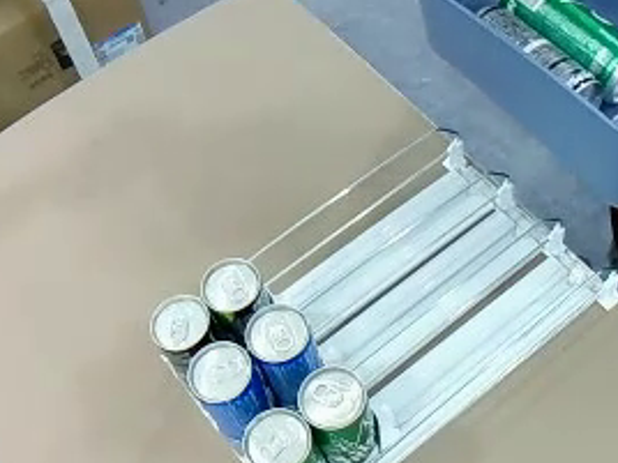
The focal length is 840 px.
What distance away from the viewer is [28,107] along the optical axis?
2.19m

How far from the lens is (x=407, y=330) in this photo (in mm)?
788

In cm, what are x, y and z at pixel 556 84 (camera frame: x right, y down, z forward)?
(17.0, -10.6, 55.6)

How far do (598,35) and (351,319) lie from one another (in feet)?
1.19

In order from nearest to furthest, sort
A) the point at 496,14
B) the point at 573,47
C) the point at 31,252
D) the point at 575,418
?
the point at 573,47 → the point at 496,14 → the point at 575,418 → the point at 31,252

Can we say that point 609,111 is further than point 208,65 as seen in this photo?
No

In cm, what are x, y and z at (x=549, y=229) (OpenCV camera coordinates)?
(24.5, -0.4, 82.3)

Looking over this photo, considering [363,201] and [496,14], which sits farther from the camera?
[363,201]

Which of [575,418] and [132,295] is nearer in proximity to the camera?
[575,418]

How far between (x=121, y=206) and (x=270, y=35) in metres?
0.30

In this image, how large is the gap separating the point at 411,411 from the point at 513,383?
99 millimetres

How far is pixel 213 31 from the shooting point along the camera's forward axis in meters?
1.08

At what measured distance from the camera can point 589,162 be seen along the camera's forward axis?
597 millimetres

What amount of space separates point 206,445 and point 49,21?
1589 millimetres

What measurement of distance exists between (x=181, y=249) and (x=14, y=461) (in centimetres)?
28.4

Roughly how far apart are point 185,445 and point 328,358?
0.16m

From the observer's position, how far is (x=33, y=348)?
2.810ft

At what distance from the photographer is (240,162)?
37.22 inches

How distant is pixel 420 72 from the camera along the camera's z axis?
7.143ft

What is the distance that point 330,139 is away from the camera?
0.94m

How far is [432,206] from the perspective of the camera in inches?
33.97

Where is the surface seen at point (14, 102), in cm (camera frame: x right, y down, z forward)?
(-80.8, -35.5, 215.8)

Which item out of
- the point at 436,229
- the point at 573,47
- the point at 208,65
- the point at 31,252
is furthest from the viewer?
the point at 208,65
